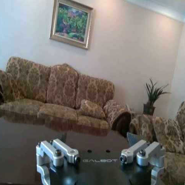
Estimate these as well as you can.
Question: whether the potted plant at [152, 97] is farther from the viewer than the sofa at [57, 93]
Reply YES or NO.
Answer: YES

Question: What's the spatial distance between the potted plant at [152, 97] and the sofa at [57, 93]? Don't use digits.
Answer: seven feet

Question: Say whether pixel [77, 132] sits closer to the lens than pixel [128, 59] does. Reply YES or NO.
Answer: YES

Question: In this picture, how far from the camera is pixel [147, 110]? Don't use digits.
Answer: nine feet

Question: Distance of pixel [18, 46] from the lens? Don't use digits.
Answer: eight feet

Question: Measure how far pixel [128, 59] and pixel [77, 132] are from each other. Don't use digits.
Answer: seven feet

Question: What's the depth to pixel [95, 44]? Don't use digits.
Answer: nine feet

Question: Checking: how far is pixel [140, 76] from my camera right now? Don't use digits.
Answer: ten feet

